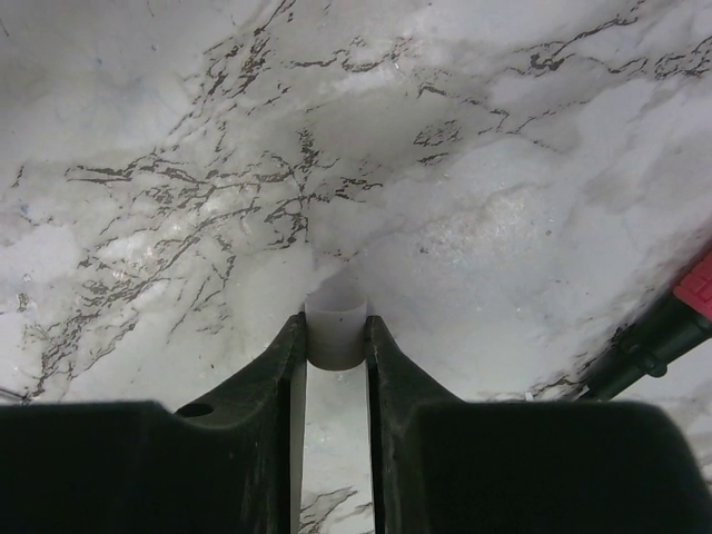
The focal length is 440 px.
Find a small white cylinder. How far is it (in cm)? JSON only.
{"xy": [335, 308], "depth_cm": 14.1}
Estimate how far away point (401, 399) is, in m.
0.078
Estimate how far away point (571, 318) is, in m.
0.152
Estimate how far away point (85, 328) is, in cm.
15.4
